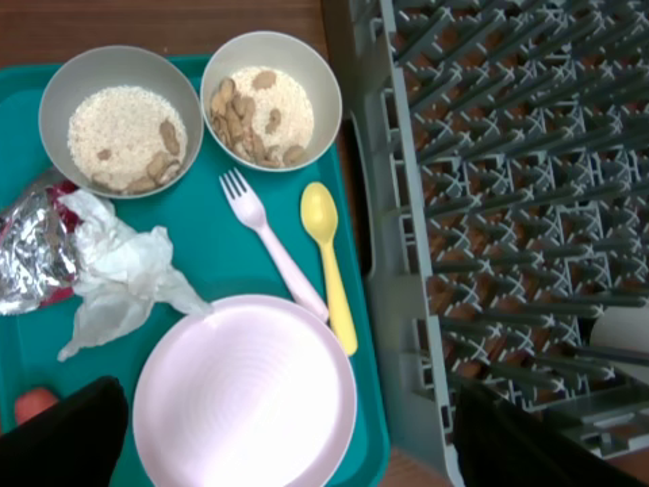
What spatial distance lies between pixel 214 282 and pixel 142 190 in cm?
9.7

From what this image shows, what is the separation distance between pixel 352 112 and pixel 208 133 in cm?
13.0

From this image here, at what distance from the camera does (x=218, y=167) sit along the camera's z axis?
1.267 ft

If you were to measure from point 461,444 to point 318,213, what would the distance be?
1.028ft

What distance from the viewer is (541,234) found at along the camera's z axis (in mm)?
461

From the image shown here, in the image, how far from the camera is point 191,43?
39.4cm

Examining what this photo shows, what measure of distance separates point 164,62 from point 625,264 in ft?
1.643

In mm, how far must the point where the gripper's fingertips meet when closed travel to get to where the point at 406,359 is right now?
283

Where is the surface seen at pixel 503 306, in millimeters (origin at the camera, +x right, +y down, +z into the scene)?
(178, 63, 452)

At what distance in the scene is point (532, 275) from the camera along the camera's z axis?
18.33 inches

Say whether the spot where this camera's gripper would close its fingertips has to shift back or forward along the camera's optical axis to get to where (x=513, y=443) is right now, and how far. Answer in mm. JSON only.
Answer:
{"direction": "back", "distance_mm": 21}

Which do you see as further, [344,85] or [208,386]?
[344,85]

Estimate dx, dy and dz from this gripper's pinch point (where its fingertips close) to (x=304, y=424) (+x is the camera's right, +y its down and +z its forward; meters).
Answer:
(-0.010, 0.125, 0.292)

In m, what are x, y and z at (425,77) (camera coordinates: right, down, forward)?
(0.099, -0.164, 0.443)

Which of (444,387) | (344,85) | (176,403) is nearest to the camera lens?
(444,387)

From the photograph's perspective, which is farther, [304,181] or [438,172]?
[438,172]

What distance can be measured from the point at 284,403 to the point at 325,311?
3.46 inches

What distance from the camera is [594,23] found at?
48.1 centimetres

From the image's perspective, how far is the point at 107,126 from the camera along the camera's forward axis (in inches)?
13.87

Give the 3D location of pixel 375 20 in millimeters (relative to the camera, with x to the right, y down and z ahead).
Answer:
(39, -175, 349)

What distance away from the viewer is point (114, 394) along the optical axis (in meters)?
0.087

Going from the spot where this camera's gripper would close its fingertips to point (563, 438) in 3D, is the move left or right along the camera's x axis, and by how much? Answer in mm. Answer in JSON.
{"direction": "right", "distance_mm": 45}

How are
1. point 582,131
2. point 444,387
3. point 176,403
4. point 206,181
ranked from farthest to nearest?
point 582,131
point 206,181
point 176,403
point 444,387

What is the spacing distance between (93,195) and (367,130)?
0.227 metres

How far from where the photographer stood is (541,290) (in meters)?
0.463

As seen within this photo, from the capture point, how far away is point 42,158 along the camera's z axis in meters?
0.343
